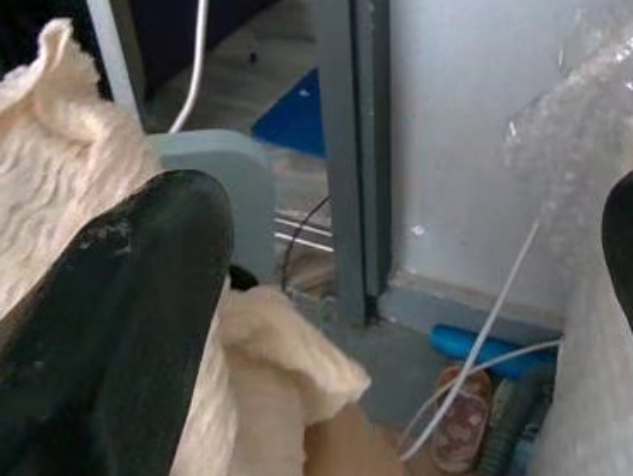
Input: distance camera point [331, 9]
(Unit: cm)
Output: 77.8 cm
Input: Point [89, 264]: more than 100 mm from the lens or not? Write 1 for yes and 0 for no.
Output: 0
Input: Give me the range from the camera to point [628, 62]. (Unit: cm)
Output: 18.1 cm
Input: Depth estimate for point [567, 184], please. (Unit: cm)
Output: 23.8 cm
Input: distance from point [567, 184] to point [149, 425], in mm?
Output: 198 mm
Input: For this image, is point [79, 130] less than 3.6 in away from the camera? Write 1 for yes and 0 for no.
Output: 0
